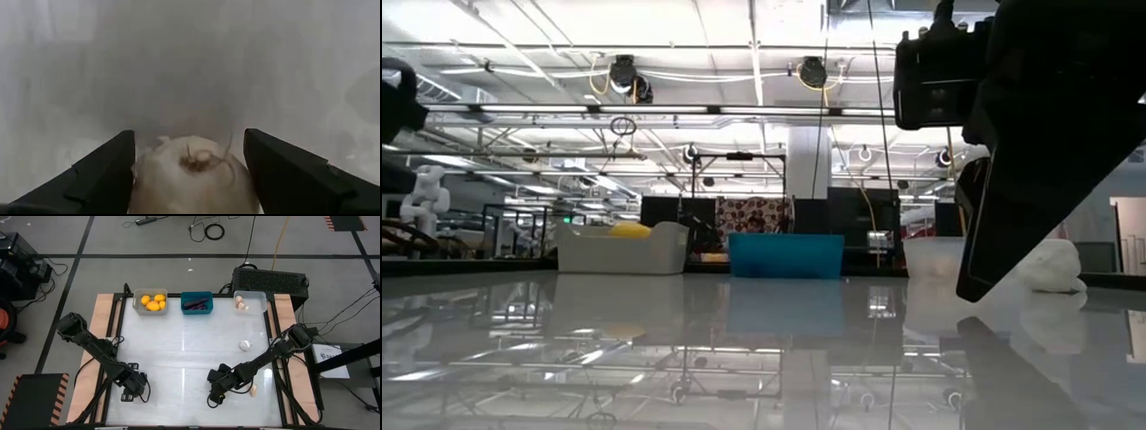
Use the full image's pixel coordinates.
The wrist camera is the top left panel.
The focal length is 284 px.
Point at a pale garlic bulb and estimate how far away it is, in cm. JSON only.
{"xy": [193, 190], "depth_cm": 8.7}
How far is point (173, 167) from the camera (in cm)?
9.0
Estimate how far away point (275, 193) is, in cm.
8.1
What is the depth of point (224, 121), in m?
0.117
